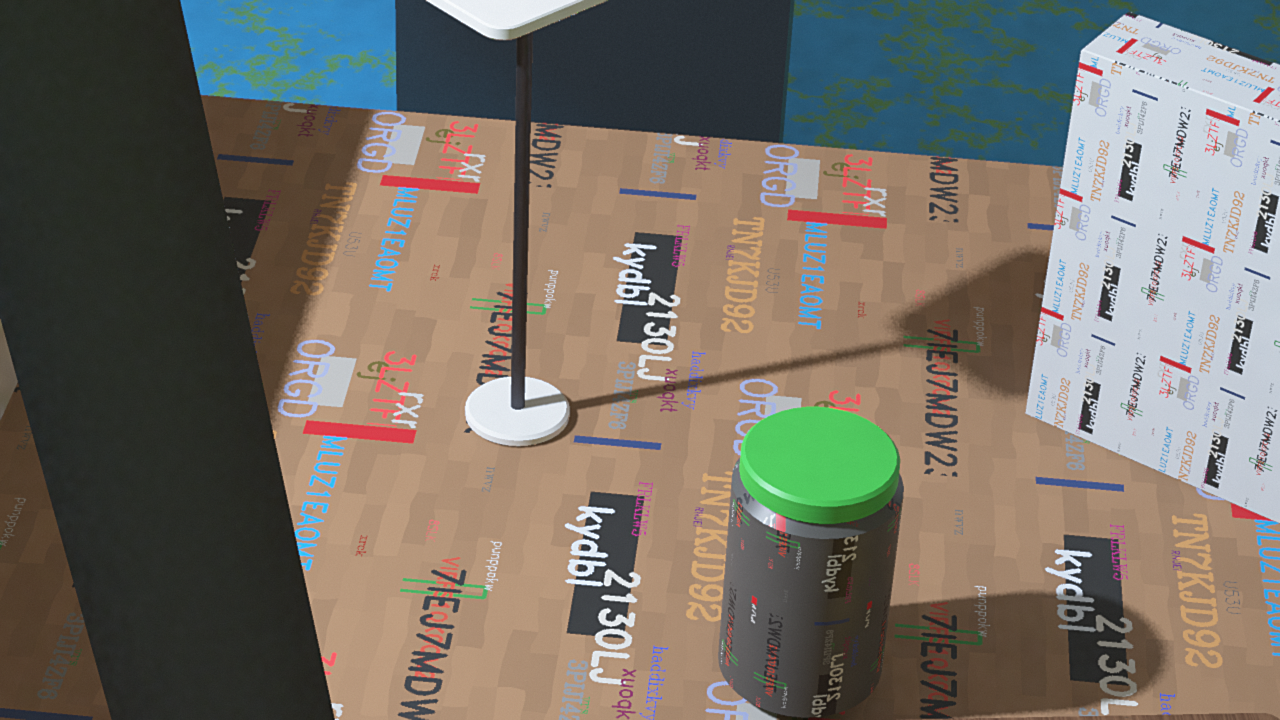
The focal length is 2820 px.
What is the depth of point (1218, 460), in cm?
164.2
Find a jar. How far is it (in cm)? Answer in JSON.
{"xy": [810, 561], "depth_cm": 141.7}
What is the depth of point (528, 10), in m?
1.474
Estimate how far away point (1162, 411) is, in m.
1.650
